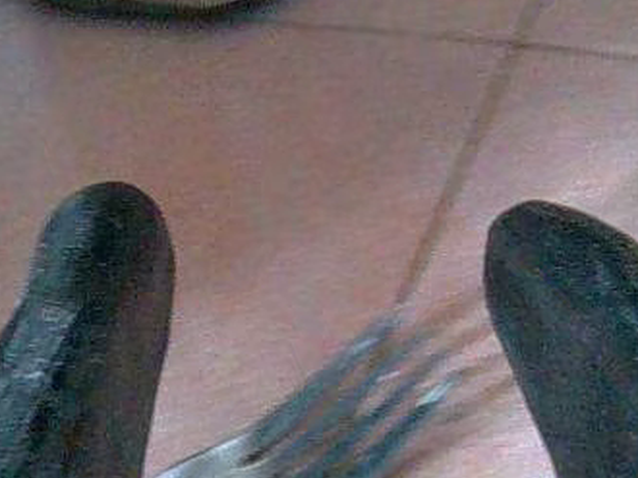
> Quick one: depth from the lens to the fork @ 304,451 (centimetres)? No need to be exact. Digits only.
14
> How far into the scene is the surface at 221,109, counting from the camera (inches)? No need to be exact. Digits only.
9
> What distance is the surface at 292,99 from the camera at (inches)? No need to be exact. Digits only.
9
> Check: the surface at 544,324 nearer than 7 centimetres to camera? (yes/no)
No
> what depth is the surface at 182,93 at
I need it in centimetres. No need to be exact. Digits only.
23
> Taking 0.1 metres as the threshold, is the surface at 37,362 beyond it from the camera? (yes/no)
No
